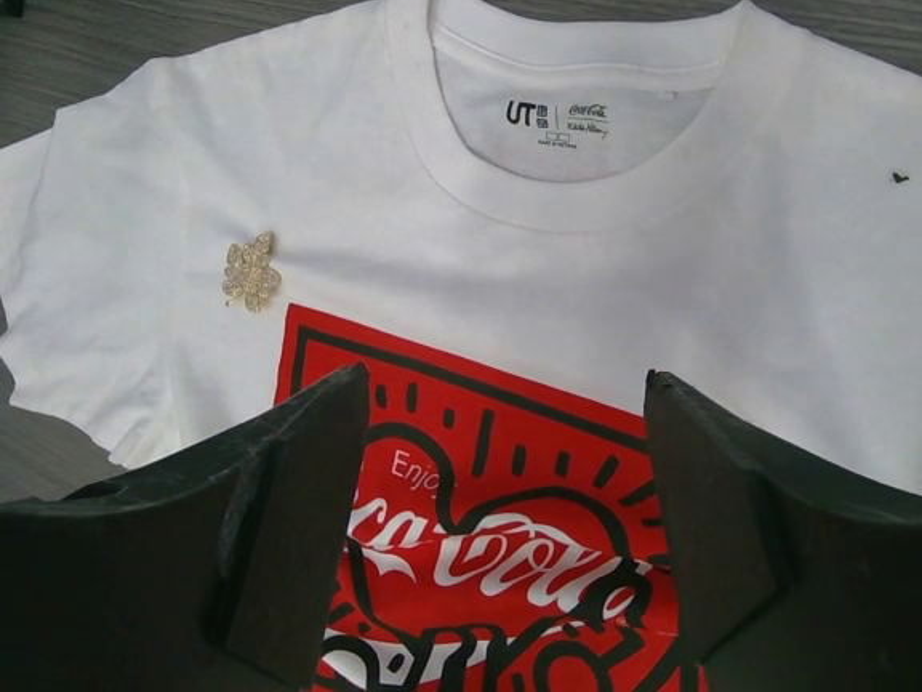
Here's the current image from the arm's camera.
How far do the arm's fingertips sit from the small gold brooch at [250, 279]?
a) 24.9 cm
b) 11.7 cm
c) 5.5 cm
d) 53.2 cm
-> a) 24.9 cm
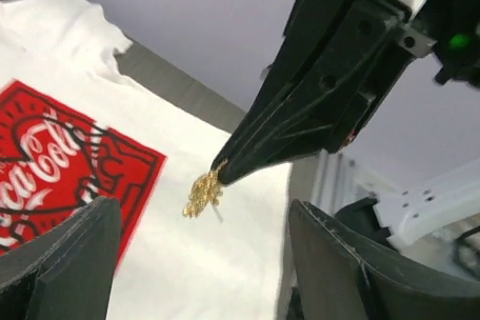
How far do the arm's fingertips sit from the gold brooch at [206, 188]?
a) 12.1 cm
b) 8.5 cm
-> b) 8.5 cm
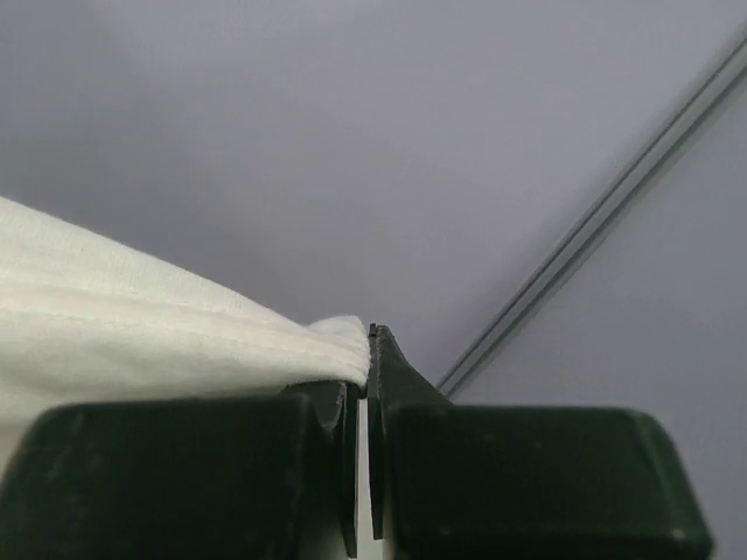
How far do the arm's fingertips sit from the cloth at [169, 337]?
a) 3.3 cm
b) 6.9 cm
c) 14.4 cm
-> b) 6.9 cm
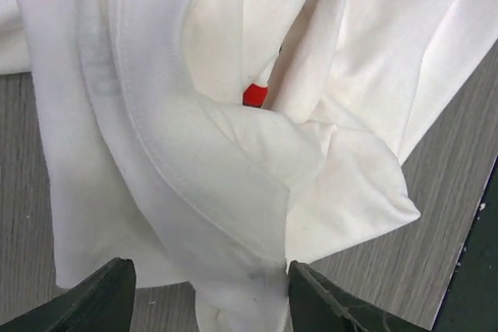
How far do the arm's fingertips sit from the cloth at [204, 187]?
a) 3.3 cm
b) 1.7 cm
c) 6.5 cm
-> a) 3.3 cm
